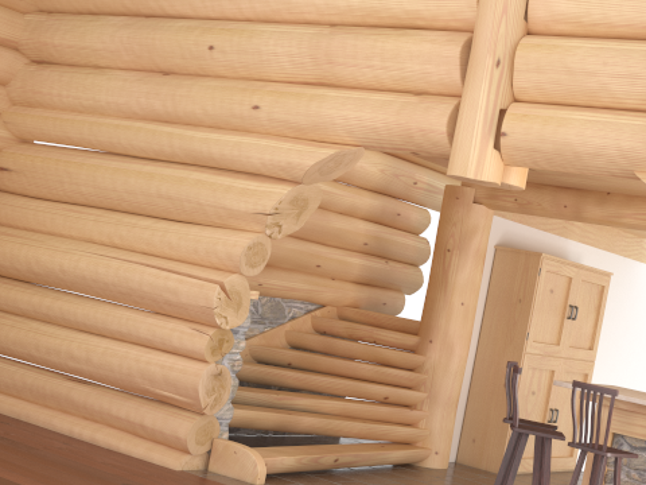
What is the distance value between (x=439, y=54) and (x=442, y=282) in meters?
4.03

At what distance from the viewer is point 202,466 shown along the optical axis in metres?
9.84

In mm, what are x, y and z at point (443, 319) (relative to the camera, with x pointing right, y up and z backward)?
(1235, -794, -12193)

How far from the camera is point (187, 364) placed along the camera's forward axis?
9.74 metres

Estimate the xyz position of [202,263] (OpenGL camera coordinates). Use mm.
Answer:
(-979, -176, -9982)

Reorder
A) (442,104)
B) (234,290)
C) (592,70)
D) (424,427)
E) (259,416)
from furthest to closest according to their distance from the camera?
1. (424,427)
2. (259,416)
3. (234,290)
4. (442,104)
5. (592,70)

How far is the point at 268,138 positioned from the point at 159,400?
2398 millimetres

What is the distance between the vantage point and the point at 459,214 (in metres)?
12.2

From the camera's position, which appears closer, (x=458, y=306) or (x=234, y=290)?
(x=234, y=290)

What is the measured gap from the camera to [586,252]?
14.7 meters

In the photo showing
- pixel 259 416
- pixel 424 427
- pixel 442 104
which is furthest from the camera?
pixel 424 427

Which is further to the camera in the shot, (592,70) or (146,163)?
(146,163)

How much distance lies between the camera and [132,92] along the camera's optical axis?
416 inches

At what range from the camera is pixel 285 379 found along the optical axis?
460 inches

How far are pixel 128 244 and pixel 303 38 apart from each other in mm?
2450

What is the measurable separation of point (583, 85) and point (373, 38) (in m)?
1.82

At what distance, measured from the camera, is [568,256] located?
14.3m

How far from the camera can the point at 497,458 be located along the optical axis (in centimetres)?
1255

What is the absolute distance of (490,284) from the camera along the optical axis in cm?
1290

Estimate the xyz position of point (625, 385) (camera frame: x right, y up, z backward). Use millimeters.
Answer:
(4180, -1984, -16163)

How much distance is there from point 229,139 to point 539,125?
2.84m

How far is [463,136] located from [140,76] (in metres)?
3.49

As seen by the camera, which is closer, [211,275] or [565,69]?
[565,69]
